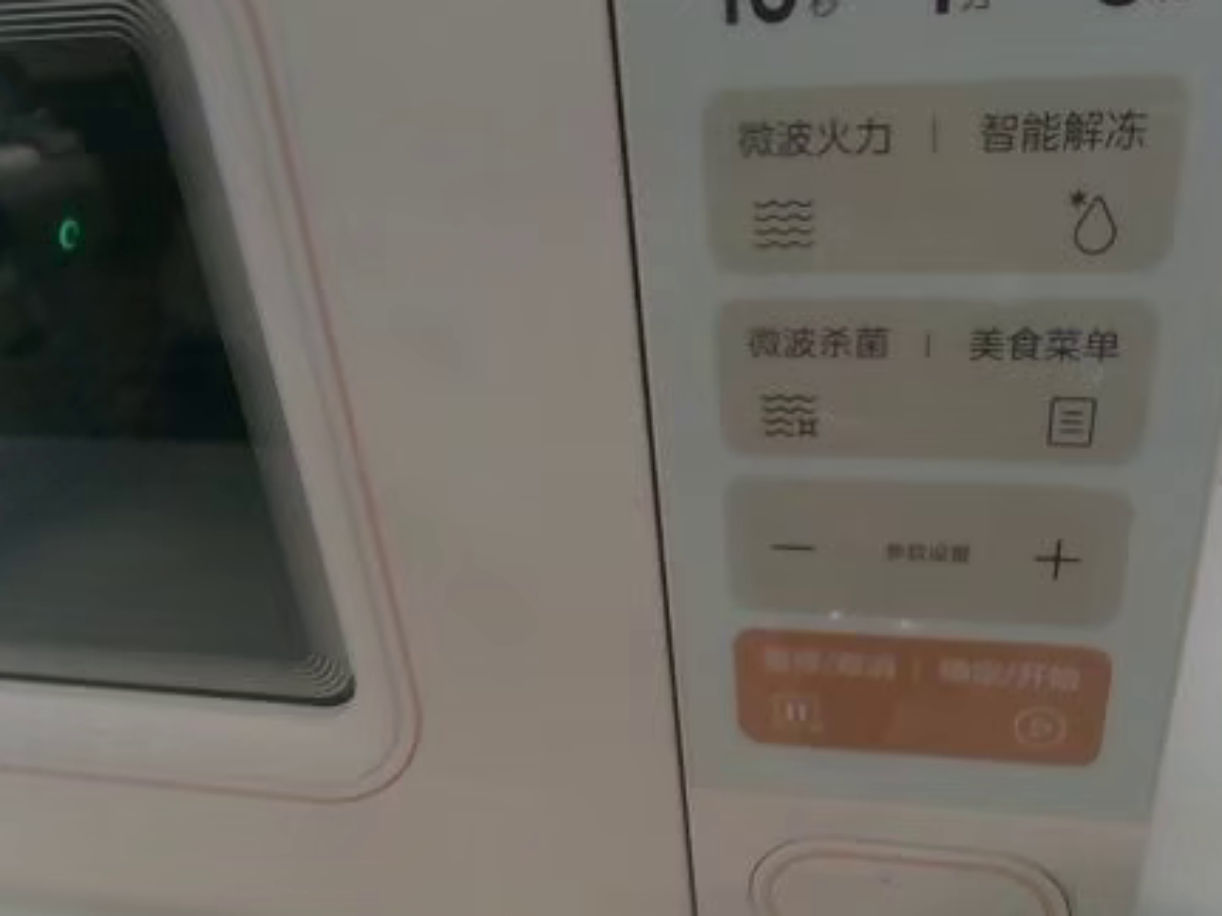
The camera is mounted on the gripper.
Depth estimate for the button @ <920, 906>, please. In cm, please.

20.5

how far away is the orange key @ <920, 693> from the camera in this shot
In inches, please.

7.1

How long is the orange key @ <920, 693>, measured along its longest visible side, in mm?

60

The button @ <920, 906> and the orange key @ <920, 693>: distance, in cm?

4.7

